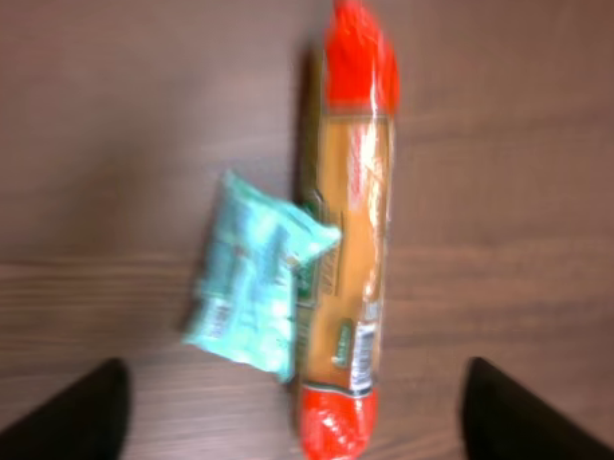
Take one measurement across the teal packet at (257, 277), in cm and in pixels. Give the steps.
Real size ≈ 12.2 cm
Edges: (229, 358), (284, 201)
Apparent size = √((284 - 229)² + (358 - 201)²) = 166 px
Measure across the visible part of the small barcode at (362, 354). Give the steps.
Real size ≈ 4.4 cm
Edges: (360, 390), (364, 325)
Apparent size = √((364 - 360)² + (390 - 325)²) = 65 px
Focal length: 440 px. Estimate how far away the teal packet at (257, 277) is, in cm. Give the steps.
Distance from the camera = focal length × real size / apparent size = 440 × 12.2 / 166 = 32.3 cm
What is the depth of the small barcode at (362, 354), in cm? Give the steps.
Distance from the camera = focal length × real size / apparent size = 440 × 4.4 / 65 = 29.8 cm
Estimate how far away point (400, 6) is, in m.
0.34
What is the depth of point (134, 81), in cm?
30.7
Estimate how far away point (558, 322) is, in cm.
40.3
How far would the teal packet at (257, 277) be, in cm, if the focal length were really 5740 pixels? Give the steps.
Distance from the camera = focal length × real size / apparent size = 5740 × 12.2 / 166 = 421.9 cm
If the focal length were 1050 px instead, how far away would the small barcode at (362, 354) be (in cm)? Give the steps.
Distance from the camera = focal length × real size / apparent size = 1050 × 4.4 / 65 = 71.1 cm
